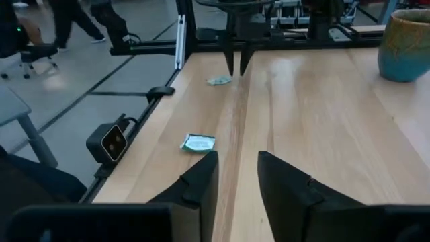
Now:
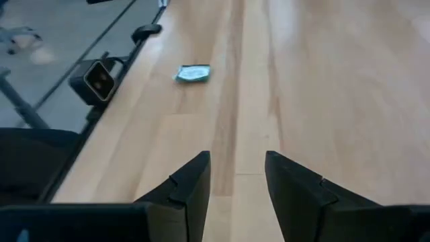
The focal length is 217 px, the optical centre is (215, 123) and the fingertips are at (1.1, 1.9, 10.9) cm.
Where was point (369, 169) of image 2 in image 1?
out of view
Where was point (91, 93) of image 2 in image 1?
[104, 154]
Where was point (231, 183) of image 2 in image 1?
out of view
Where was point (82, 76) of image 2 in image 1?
[100, 140]
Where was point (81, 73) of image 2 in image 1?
[100, 137]
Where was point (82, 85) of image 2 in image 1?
[98, 147]
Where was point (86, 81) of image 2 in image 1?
[102, 144]
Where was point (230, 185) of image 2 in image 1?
out of view
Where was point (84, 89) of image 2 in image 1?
[98, 150]
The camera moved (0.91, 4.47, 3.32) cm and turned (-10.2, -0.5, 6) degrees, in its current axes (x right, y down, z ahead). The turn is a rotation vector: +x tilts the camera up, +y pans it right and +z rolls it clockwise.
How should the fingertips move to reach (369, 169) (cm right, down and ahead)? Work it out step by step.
Match in image 1: out of view, so can't triangulate
Depth by eye ≈ 18.8 cm
Right of the camera = (x - centre x) × depth / focal length = (369 - 215) × 18.8 / 217 = 13.3 cm
Down from the camera = (y - centre y) × depth / focal length = (169 - 123) × 18.8 / 217 = 4.0 cm
From the fingertips = (right, down, depth) - fingertips = (13.3, 4.0, 18.8) - (1.1, 1.9, 10.9) = (12.2, 2.1, 7.9) cm
Between the fingers? no
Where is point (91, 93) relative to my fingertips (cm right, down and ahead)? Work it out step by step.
Match in image 1: (104, 154)
Lens distortion: small
Without the rotation = (104, 154) rotated by (10.2, 0.5, -6) degrees = (110, 126)
Disparity in y = 126 - 93 = 33 px
Pixels from centre = 126 - 123 = 3 px
Depth = (focal length × move down - pixels from centre × move ahead) / disparity = (217 × 4.47 - 3 × 3.32) / 33 = (969.99 - 9.96) / 33 = 960.03 / 33 = 29.1 cm
Right of the camera ≈ -16.8 cm
Down from the camera ≈ -4.0 cm
From the fingertips = (right, down, depth) - fingertips = (-16.8, -4.0, 29.1) - (1.1, 1.9, 10.9) = (-17.9, -5.9, 18.2) cm
Between the fingers? no
